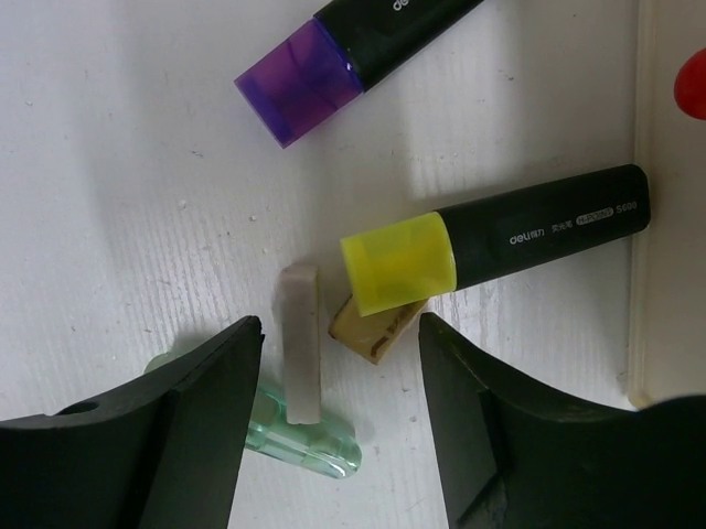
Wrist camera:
(1) Is the yellow-capped highlighter at 496,243's width under 4.8 centimetres?
Options: No | Yes
Solution: Yes
(2) In this image, which is closer: the whitish eraser at 301,343 or the purple-capped highlighter at 301,83?
Options: the whitish eraser | the purple-capped highlighter
Solution: the purple-capped highlighter
(3) Judging from the image, how far is the purple-capped highlighter at 301,83 from the tan eraser at 375,326?
Options: 35 centimetres | 71 centimetres | 8 centimetres | 17 centimetres
Solution: 8 centimetres
(4) What is the true length of the yellow-capped highlighter at 496,243, not its size in pixels?
Options: 22 centimetres | 10 centimetres
Solution: 10 centimetres
(5) Compute the norm of the vector from the yellow-capped highlighter at 496,243 to the whitish eraser at 301,343.
Options: 7 centimetres | 2 centimetres | 14 centimetres | 4 centimetres
Solution: 7 centimetres
